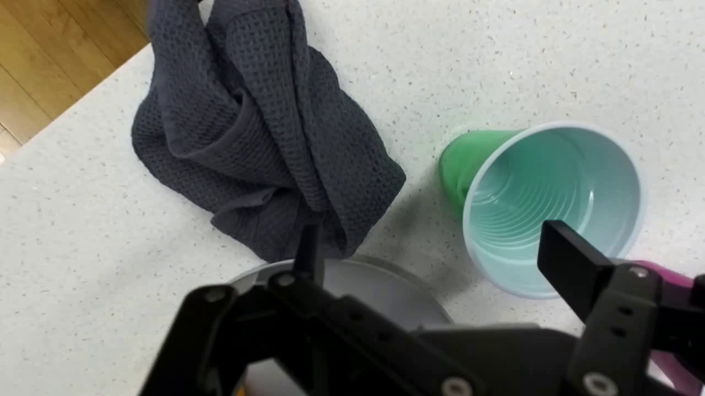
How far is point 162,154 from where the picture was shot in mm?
279

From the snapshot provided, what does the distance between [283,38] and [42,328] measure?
12.21 inches

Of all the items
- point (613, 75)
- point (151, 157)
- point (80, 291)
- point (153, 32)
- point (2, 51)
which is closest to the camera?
point (153, 32)

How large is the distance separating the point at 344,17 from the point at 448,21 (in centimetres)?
7.3

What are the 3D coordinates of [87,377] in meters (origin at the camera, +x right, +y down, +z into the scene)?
(-0.228, 0.156, 0.342)

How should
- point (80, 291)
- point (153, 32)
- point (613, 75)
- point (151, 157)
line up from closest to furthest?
point (153, 32)
point (151, 157)
point (613, 75)
point (80, 291)

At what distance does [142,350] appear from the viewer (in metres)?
0.338

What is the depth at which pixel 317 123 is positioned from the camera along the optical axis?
0.252 meters

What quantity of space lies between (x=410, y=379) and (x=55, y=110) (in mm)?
1349

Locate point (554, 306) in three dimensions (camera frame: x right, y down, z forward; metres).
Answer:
(0.173, 0.098, 0.350)

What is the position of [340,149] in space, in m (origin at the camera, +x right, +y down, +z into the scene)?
(-0.010, -0.028, 0.259)

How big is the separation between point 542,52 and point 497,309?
0.211 meters

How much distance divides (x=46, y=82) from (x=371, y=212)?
120.7 centimetres

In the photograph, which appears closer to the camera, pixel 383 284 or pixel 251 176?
pixel 251 176

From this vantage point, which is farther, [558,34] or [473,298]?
[473,298]

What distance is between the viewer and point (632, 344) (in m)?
0.078

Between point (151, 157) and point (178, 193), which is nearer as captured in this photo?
point (151, 157)

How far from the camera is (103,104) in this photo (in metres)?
0.284

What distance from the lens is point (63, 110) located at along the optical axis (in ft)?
3.619

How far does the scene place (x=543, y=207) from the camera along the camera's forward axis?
10.44 inches

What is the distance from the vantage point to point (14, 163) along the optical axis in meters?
0.292

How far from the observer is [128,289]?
1.059 feet

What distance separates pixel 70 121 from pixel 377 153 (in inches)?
8.65
